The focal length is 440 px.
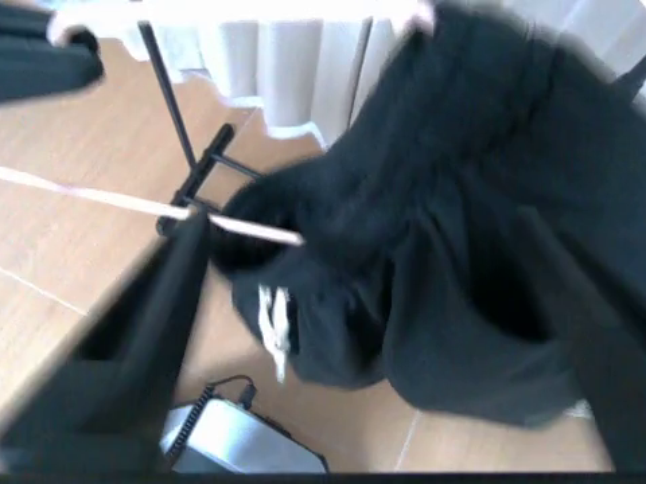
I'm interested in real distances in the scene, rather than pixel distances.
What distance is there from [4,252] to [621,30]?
4.812 feet

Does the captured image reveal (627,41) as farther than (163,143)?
No

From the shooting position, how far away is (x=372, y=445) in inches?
42.41

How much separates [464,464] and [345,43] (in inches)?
42.22

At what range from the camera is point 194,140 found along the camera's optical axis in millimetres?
1320

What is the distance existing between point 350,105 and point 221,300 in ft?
2.080

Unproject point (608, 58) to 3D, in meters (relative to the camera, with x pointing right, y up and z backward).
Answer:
(0.543, 0.349, -0.806)

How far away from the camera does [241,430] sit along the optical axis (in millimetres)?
828

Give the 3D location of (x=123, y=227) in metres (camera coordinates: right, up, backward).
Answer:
(-0.544, 0.040, -1.199)

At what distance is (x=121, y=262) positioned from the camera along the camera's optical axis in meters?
1.166

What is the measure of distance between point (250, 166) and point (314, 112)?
25.0 cm

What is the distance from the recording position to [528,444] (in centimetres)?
111.2

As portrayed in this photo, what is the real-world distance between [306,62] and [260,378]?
2.674 ft

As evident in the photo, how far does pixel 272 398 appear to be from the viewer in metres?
1.085

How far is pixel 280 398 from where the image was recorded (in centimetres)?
108.8

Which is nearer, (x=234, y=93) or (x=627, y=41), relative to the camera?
(x=627, y=41)

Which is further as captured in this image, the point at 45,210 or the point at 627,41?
the point at 45,210

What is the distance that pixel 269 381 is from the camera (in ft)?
3.609

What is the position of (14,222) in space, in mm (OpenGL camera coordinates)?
(-821, 52, -1169)

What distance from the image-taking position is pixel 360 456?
1.066 metres

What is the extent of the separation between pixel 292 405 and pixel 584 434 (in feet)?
2.553
